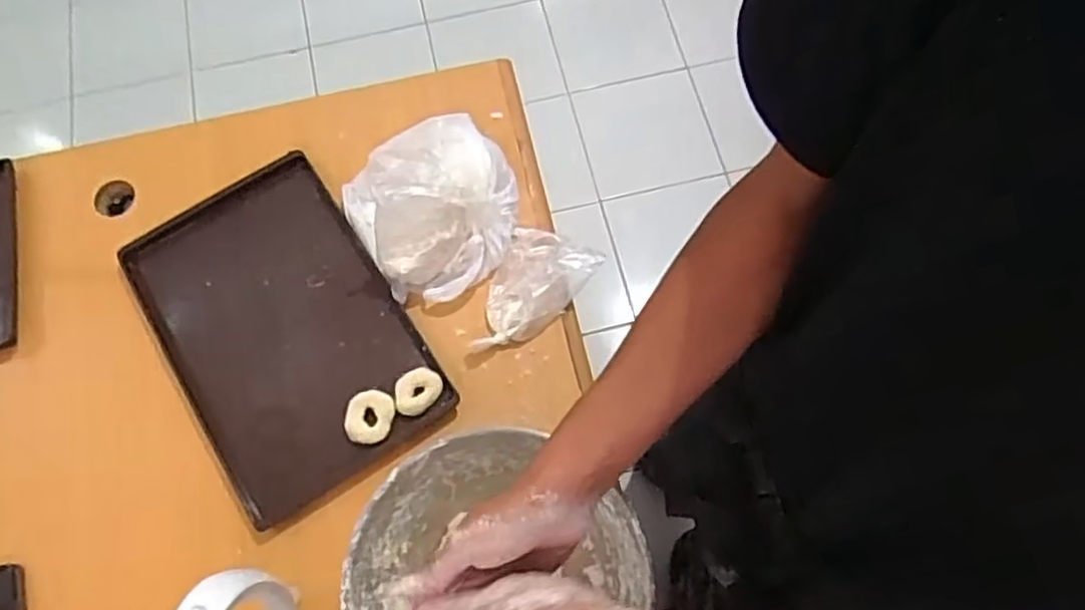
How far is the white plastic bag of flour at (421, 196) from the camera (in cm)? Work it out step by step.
Endpoints: (396, 134), (483, 280)
Actual size ≈ 18.7 cm
Size in the image = √((483 - 396)² + (280 - 134)²) = 170 px
Focal length ≈ 730 px
Distance from the camera = focal length · actual size / size in the image = 730 · 18.7 / 170 = 80.3 cm
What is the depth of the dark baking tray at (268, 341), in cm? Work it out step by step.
Endpoints: (202, 200), (364, 470)
Actual size ≈ 35.0 cm
Size in the image = √((364 - 202)² + (470 - 200)²) = 315 px
Distance from the camera = focal length · actual size / size in the image = 730 · 35.0 / 315 = 81.1 cm
